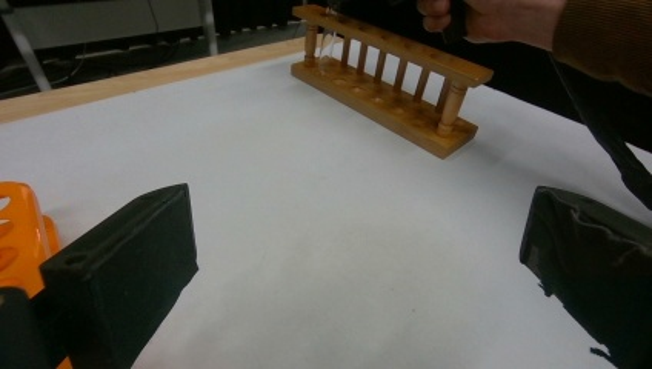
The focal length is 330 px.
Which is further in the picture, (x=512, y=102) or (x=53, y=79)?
(x=53, y=79)

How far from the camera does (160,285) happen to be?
0.240ft

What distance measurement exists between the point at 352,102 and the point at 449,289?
245 mm

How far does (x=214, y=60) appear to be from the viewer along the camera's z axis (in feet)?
1.685

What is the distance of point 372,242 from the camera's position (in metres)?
0.249

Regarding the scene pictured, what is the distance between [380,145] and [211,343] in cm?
24.0

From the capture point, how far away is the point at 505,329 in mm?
206

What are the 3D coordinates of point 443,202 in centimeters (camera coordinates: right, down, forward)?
(10.3, 1.5, 29.0)

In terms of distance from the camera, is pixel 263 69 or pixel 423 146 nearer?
pixel 423 146

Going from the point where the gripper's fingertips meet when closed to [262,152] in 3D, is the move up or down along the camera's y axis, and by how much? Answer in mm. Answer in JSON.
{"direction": "up", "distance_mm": 37}

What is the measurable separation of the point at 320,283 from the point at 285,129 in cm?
18.5

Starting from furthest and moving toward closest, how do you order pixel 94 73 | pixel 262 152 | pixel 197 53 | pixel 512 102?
1. pixel 197 53
2. pixel 94 73
3. pixel 512 102
4. pixel 262 152

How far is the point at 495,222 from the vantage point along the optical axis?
0.277 metres

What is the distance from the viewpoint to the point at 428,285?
22.6 centimetres

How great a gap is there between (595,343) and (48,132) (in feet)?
1.533

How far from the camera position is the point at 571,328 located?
0.211m

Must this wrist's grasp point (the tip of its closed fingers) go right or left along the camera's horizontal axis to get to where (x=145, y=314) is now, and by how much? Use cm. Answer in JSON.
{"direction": "left", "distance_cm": 4.8}

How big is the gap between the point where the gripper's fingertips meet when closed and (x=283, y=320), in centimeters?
11.9

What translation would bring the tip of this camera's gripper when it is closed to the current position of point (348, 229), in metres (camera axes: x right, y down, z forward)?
(0.007, 0.028, 0.143)

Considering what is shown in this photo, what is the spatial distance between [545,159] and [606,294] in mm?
347

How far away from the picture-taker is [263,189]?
0.281m

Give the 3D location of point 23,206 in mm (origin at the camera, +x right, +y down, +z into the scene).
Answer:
(-168, 12, 185)

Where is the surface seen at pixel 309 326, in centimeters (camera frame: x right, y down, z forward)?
(-0.9, 8.4, 19.6)

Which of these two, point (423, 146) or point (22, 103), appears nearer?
point (423, 146)

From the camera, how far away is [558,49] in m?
0.278

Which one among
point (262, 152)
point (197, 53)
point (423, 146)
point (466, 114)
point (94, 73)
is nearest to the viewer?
point (262, 152)

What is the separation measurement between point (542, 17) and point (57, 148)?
0.434m
